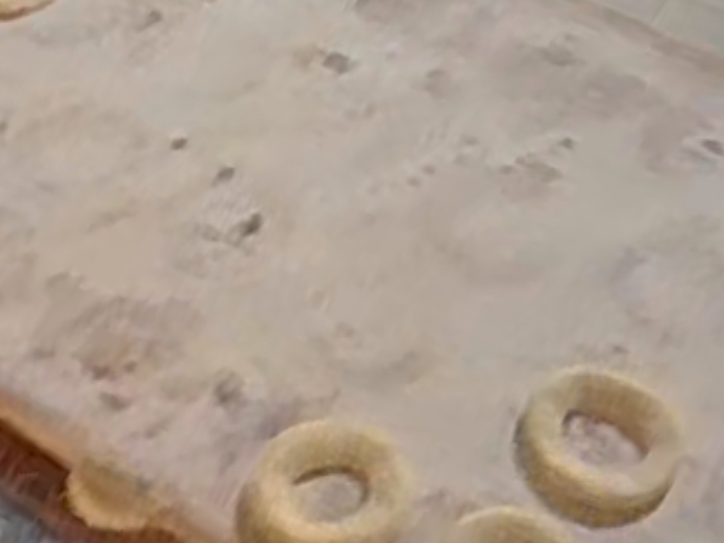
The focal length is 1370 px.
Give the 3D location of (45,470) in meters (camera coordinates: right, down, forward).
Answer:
(-0.141, 0.089, 0.605)

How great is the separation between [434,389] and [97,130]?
0.235 meters

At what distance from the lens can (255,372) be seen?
0.626 m

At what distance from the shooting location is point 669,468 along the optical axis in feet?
2.004

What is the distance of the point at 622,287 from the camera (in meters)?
0.690

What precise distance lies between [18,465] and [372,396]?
0.530 feet

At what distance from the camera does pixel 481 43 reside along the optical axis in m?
0.783

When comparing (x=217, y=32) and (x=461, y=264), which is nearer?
(x=461, y=264)

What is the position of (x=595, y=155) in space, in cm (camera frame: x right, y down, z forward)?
(12.4, -6.2, 74.3)

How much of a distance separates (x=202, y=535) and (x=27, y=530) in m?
0.079

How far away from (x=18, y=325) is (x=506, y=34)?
32.7 cm

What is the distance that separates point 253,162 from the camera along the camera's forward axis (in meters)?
0.710

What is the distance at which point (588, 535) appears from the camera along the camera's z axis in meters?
0.585

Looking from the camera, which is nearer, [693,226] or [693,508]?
[693,508]

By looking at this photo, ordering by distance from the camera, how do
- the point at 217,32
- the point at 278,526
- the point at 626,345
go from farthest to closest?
1. the point at 217,32
2. the point at 626,345
3. the point at 278,526

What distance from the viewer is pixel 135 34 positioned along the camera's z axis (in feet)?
2.516

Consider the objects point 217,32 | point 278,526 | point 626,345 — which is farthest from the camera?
point 217,32

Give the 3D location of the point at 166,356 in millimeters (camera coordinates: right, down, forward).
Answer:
(-91, 39, 631)

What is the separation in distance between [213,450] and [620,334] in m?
0.206

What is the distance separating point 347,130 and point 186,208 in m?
0.103

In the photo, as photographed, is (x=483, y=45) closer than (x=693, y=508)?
No

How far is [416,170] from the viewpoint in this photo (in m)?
0.723

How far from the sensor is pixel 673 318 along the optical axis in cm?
67.5
